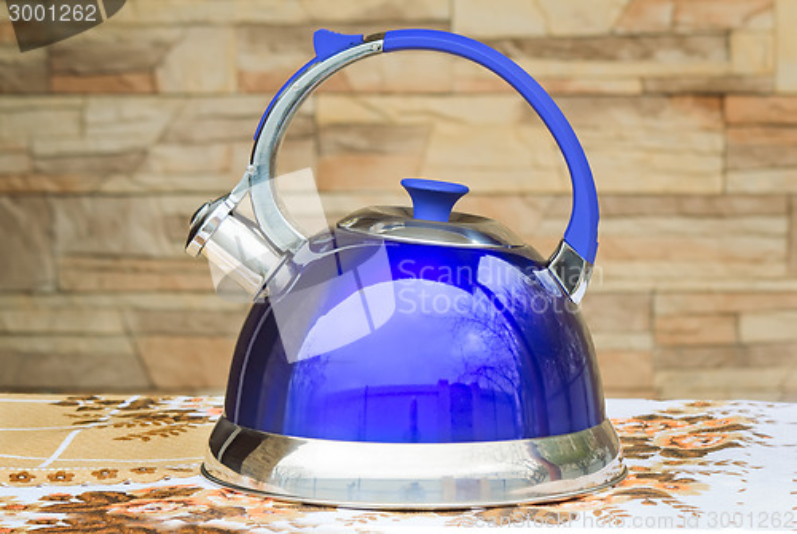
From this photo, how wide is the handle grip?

Approx. 16.6 cm.

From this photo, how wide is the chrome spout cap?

Approx. 3.2 cm.

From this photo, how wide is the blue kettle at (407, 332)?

Approx. 23.3 cm.

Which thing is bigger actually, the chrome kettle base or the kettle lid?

The chrome kettle base.

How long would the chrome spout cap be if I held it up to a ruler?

Approx. 6.1 cm.

